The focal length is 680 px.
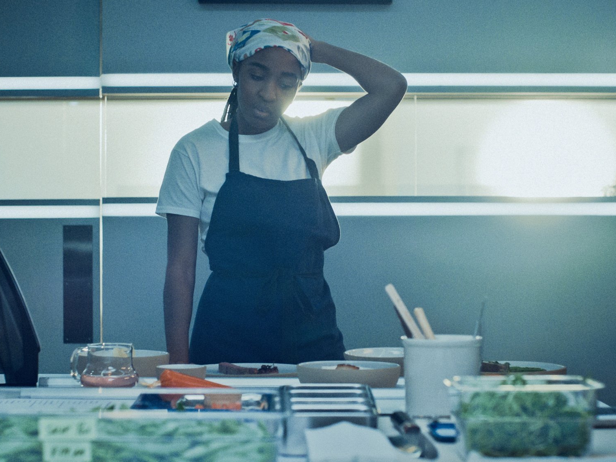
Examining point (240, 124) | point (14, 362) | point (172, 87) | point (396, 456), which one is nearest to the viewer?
point (396, 456)

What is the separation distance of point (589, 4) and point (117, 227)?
5.97 feet

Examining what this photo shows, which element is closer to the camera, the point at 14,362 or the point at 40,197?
the point at 14,362

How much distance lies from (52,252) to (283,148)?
110 cm

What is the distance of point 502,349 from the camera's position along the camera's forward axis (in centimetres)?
236

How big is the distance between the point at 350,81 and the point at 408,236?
564mm

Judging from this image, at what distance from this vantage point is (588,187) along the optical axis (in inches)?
95.4

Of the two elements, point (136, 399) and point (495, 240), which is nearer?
point (136, 399)

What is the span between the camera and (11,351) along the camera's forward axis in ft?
3.51

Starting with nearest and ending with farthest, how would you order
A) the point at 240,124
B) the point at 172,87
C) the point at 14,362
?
the point at 14,362
the point at 240,124
the point at 172,87

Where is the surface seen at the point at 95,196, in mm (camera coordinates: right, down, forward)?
(-755, -121, 2390)

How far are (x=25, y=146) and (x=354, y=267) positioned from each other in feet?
4.16

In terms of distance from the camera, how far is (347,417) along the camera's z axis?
0.74m

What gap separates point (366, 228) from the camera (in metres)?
2.35

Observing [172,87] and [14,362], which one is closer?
[14,362]

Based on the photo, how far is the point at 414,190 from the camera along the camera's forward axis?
7.85ft

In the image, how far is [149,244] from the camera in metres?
2.34

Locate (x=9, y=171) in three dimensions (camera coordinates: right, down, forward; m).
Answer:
(-1.09, -0.22, 2.43)

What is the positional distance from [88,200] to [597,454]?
1.93m

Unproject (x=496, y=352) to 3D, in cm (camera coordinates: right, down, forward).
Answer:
(64, 41, 234)

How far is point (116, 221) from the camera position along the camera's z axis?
233 centimetres

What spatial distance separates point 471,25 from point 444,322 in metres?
1.03

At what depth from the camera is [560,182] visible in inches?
95.3
